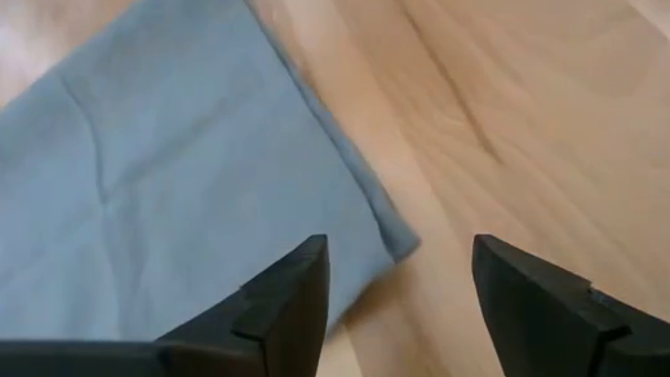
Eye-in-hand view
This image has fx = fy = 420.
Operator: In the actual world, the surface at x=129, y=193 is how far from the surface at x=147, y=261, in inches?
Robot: Around 1.6 inches.
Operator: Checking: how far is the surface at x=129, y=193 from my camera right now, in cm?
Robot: Approximately 20.6 centimetres.
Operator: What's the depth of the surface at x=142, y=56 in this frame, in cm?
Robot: Close to 24.7 centimetres.
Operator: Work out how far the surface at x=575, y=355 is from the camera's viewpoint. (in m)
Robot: I'd estimate 0.062 metres.
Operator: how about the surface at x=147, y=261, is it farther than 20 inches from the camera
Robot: No
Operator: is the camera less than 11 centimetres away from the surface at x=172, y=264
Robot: No
